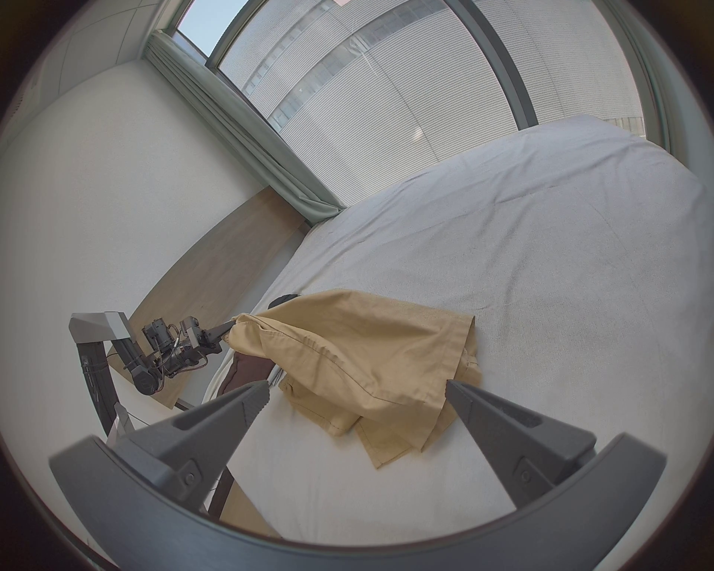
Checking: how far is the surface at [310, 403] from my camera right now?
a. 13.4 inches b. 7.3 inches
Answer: a
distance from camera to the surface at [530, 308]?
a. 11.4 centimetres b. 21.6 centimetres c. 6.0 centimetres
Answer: b
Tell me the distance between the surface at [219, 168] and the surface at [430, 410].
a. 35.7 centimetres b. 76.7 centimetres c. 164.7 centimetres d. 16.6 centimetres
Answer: c
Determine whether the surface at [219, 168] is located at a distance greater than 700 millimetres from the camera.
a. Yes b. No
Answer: a
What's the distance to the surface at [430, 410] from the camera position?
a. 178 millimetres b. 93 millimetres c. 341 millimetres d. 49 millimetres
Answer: a
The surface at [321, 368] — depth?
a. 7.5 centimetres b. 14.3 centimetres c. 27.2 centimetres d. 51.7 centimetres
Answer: c
